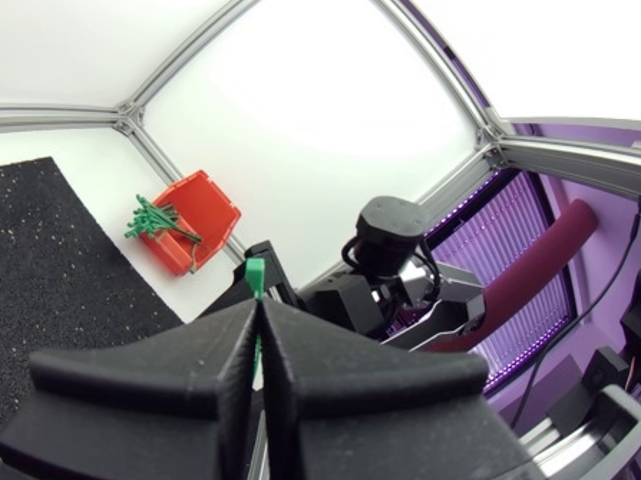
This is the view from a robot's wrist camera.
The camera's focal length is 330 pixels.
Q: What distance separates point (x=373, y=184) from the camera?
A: It's 0.840 meters away.
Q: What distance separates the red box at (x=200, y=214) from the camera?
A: It's 0.715 meters away.
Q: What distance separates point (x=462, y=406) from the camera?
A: It's 0.041 meters away.
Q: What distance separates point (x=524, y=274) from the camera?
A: It's 2.059 meters away.
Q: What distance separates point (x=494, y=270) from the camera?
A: It's 2.653 meters away.
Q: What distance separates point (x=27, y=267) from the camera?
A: It's 0.274 meters away.
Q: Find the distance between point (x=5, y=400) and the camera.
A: Looks like 0.165 meters.
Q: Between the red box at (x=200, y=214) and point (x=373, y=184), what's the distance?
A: It's about 0.446 meters.
